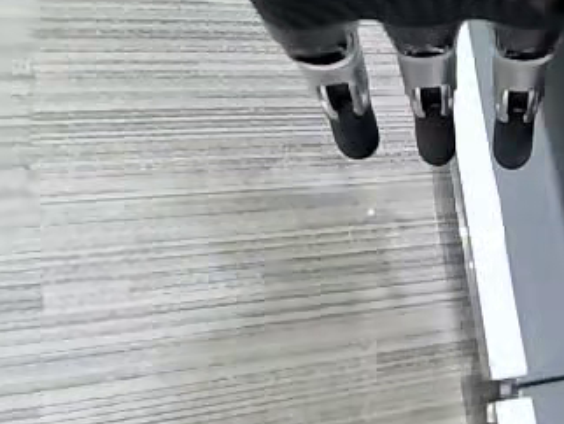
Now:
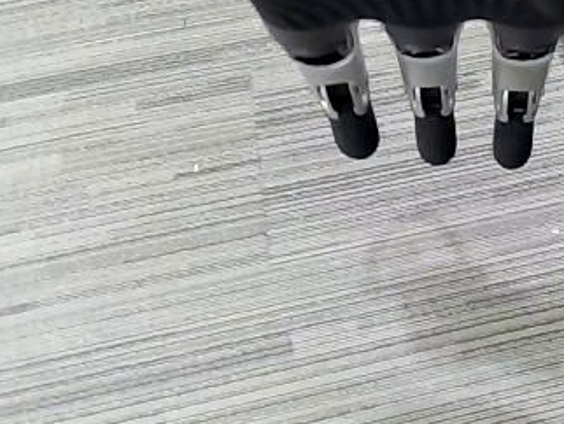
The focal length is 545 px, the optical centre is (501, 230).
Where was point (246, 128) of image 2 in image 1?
[21, 36]
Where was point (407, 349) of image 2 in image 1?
[184, 318]
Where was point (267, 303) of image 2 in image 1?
[17, 249]
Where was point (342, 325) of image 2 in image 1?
[109, 284]
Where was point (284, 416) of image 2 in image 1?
[22, 379]
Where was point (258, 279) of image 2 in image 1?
[9, 219]
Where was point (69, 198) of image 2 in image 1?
out of view
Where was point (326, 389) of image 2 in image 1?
[79, 353]
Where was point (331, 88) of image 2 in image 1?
on the gripper
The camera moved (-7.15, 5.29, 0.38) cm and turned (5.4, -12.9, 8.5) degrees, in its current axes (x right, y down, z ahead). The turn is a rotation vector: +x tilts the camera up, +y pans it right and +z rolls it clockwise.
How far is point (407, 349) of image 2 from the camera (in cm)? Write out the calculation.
Match in image 1: (184, 318)
Lens distortion: small
Without the rotation = (184, 318) rotated by (-5.4, 12.9, -8.5) degrees = (344, 395)
Parallax in x = 344 - 407 = -63 px
Pixels from centre = 344 - 501 = -157 px
Depth = (focal length * move right - pixels from centre * move ahead) / parallax = (545 * (-7.15) - (-157) * 0.38) / (-63) = (-3896.75 - (-59.66)) / (-63) = -3837.09 / (-63) = 60.9 cm
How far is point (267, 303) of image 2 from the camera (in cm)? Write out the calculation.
Match in image 1: (17, 249)
Lens distortion: small
Without the rotation = (17, 249) rotated by (-5.4, 12.9, -8.5) degrees = (208, 348)
Parallax in x = 208 - 267 = -59 px
Pixels from centre = 208 - 501 = -293 px
Depth = (focal length * move right - pixels from centre * move ahead) / parallax = (545 * (-7.15) - (-293) * 0.38) / (-59) = (-3896.75 - (-111.34)) / (-59) = -3785.41 / (-59) = 64.2 cm
